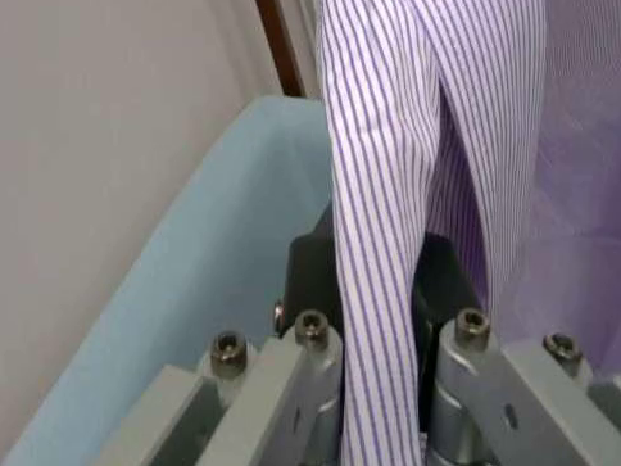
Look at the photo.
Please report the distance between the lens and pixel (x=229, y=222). Somewhere near 63.6 cm.
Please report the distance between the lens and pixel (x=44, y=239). Somewhere near 48.8 cm.
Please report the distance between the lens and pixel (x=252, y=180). Somewhere near 68.8 cm.
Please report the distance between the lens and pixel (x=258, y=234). Somewhere near 66.8 cm.
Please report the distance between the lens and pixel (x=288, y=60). Somewhere near 83.6 cm.
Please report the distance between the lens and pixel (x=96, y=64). Somewhere near 56.7 cm.
